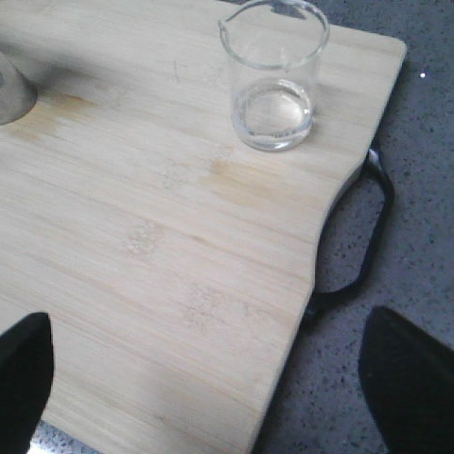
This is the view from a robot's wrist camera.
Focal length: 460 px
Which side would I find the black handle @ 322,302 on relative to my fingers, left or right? right
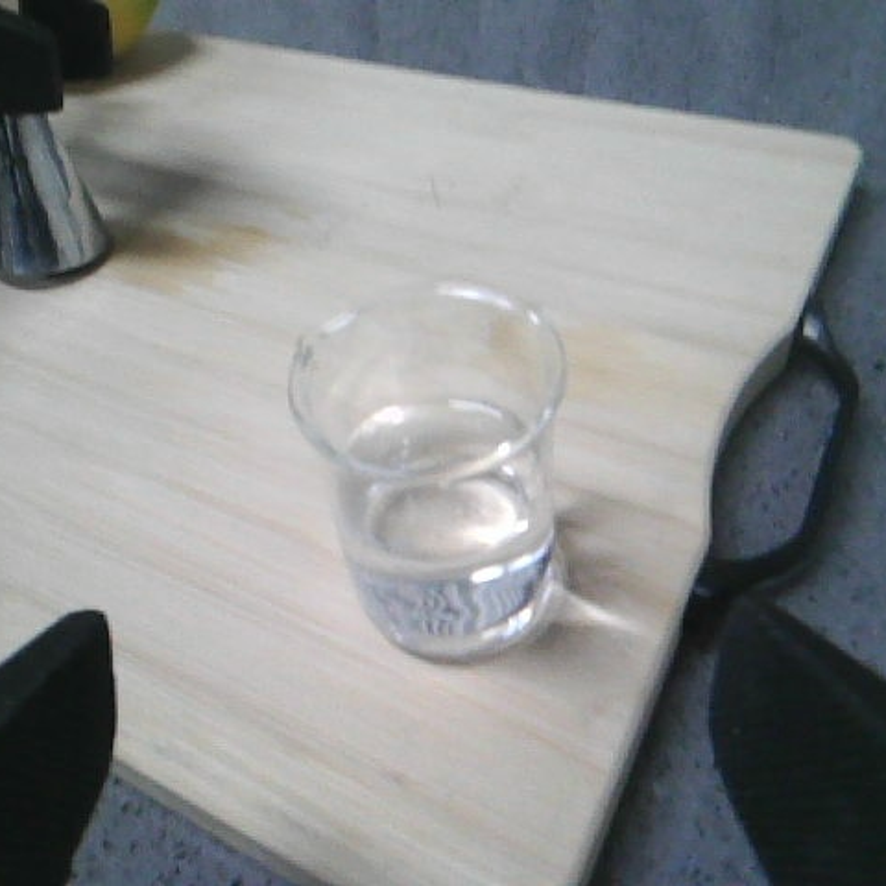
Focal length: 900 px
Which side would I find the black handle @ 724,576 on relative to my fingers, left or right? right
